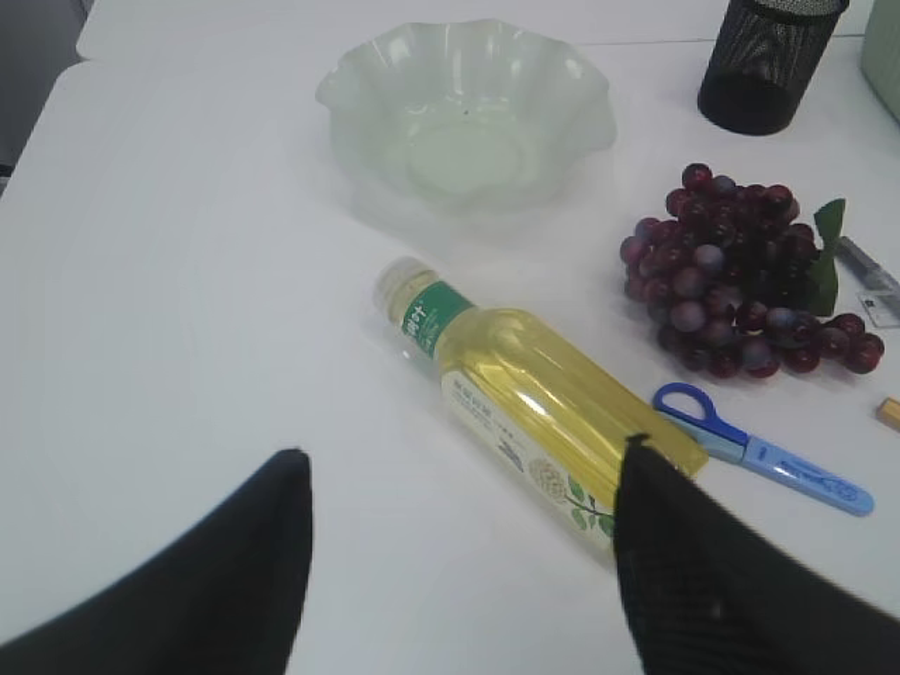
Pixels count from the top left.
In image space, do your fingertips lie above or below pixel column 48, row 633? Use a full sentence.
The fingertips appear above pixel column 48, row 633 in the 2D image.

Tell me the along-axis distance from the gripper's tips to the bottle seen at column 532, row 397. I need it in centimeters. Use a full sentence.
In the pointing direction, the distance still to close between the jaws and the bottle seen at column 532, row 397 is 20.8 centimeters.

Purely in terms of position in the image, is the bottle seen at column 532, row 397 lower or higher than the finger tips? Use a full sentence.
The bottle seen at column 532, row 397 is higher in the image.

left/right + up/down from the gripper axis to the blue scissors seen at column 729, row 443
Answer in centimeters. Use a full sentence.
The sideways and vertical offset from the gripper's axis to the blue scissors seen at column 729, row 443 is 15.1 centimeters right and 13.4 centimeters down.

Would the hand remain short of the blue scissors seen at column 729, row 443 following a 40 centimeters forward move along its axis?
no

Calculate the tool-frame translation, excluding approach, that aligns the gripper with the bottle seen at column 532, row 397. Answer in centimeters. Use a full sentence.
In the gripper's frame, pointing the fingers straight at the bottle seen at column 532, row 397 calls for a shift of 3.7 centimeters right and 9.1 centimeters down.

